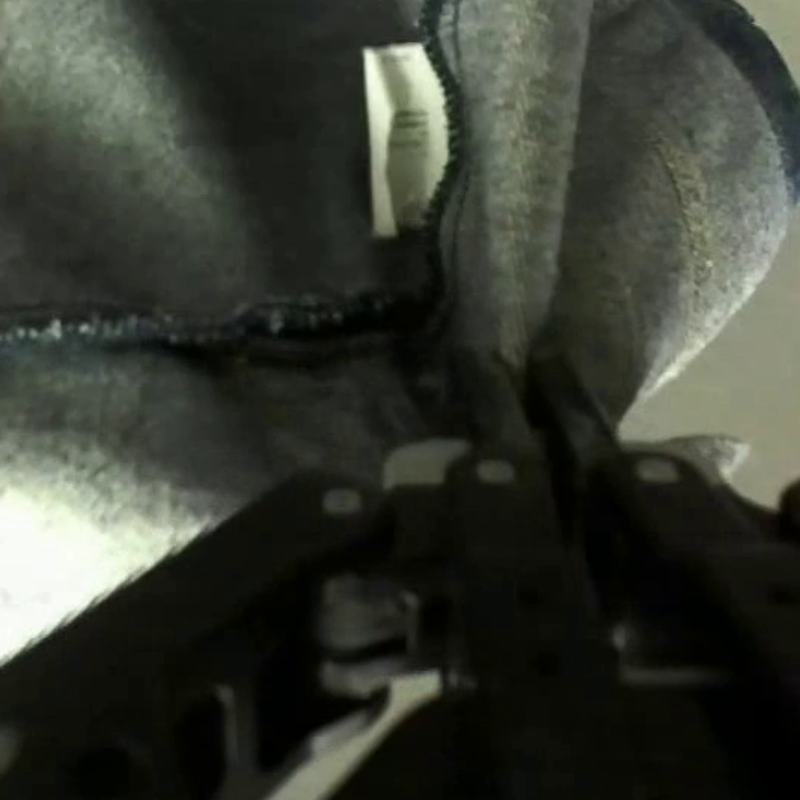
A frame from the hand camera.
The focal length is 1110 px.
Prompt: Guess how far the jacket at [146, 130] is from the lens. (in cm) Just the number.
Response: 18.1

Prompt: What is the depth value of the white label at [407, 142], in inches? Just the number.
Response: 6.8

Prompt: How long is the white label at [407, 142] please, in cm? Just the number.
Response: 2.9

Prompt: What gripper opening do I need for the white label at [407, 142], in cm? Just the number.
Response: 1.3

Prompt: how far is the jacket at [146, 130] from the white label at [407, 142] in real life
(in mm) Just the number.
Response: 43

